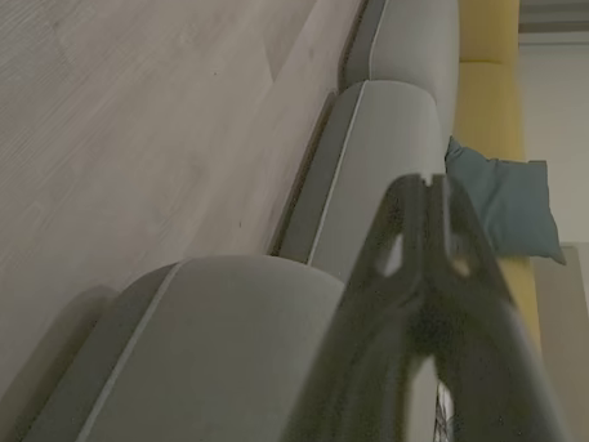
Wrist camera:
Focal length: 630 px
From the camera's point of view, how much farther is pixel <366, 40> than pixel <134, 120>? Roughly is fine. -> roughly 112 cm
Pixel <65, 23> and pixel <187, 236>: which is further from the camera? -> pixel <187, 236>
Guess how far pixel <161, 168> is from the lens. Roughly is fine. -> roughly 104 cm
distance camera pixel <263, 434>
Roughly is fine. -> roughly 63 cm
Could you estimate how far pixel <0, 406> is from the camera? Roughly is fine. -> roughly 75 cm
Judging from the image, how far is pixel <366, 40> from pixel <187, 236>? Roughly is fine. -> roughly 119 cm
